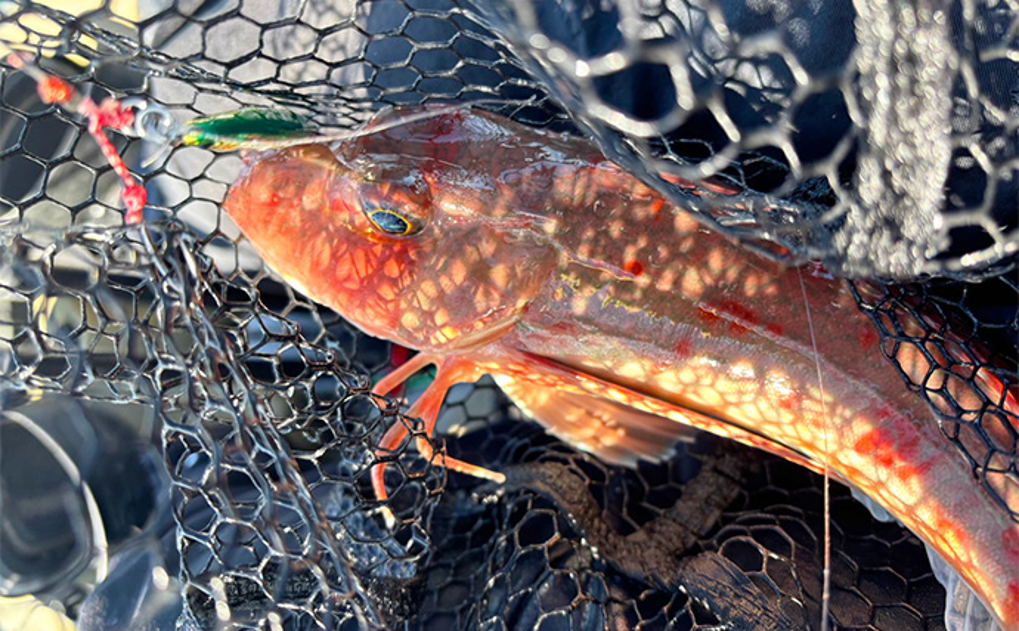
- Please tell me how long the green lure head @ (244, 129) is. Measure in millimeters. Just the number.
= 32
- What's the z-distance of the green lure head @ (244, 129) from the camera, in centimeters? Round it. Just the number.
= 26
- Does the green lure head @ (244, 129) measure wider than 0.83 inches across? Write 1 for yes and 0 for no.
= 0
